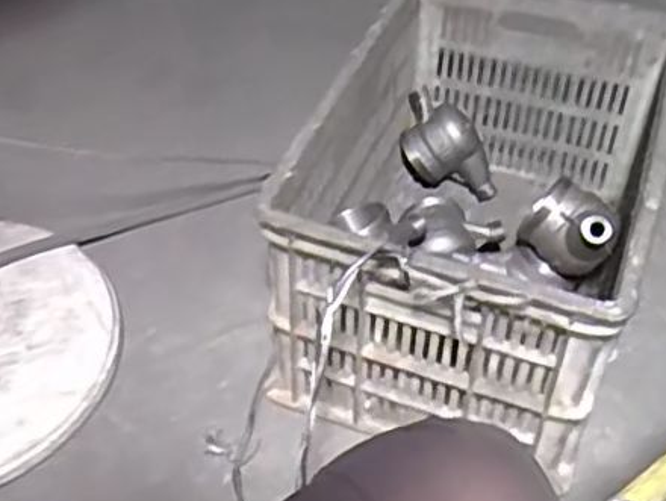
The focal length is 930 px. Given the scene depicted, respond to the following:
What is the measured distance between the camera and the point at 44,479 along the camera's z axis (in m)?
0.887

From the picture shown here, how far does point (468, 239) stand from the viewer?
1.020m

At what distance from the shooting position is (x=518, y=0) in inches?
39.85

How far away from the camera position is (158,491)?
0.897 metres

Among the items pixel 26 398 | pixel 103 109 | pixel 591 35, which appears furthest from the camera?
pixel 103 109

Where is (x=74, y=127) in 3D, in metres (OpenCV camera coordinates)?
(-0.367, -0.174, 1.297)

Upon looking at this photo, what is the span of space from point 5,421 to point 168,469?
168mm

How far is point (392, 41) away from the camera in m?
1.001

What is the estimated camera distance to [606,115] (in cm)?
107.5

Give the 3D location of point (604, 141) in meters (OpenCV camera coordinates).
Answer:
(0.318, -0.128, 1.098)

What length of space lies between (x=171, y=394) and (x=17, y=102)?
1.816 feet

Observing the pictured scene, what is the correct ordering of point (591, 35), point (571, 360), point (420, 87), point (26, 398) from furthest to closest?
point (420, 87), point (591, 35), point (26, 398), point (571, 360)

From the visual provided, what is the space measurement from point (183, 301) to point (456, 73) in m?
0.419

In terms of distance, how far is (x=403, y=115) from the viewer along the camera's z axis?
3.714 ft

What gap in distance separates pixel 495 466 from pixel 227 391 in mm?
598

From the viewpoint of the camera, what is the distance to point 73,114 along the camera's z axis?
1.299m

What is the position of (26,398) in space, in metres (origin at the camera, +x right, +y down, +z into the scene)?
(-0.305, 0.148, 0.914)

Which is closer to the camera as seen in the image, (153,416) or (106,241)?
(153,416)

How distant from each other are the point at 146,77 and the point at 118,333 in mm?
505

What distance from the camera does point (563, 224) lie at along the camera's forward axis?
88.7 cm

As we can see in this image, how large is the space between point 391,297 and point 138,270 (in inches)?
16.86

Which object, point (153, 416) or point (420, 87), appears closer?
point (153, 416)

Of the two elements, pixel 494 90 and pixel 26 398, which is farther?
pixel 494 90
